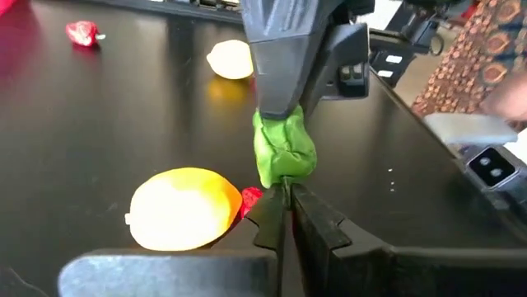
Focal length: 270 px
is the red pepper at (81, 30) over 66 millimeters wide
No.
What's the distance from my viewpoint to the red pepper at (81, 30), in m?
0.349
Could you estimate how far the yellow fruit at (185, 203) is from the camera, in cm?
17.1
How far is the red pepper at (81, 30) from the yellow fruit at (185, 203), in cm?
32.6
